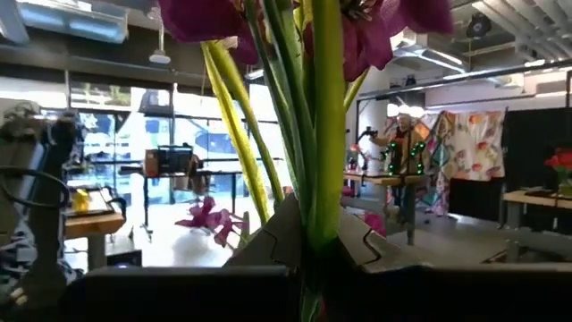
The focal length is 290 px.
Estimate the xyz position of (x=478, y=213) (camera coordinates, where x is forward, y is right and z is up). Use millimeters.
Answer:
(4326, 2905, -832)

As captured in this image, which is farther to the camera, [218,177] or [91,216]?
[218,177]

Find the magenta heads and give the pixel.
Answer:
(210, 19)

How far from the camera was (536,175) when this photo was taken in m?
3.824

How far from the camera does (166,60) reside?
4.281 meters

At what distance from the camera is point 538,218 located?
87.48 inches

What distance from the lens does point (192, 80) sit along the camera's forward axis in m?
4.613

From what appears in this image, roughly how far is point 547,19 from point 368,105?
227.3 centimetres

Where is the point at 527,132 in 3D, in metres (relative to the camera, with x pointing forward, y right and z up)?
(3.915, 3.303, 0.338)

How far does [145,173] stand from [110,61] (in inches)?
69.51

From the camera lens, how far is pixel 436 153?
4.879 metres

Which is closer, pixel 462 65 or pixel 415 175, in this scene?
pixel 415 175

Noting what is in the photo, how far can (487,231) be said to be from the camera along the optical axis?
4061mm

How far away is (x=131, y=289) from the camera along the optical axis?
33mm

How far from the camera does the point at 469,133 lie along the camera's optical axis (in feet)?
14.756

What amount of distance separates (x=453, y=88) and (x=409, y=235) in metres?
2.918

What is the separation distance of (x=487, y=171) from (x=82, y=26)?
19.467 feet

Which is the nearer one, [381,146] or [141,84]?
[381,146]
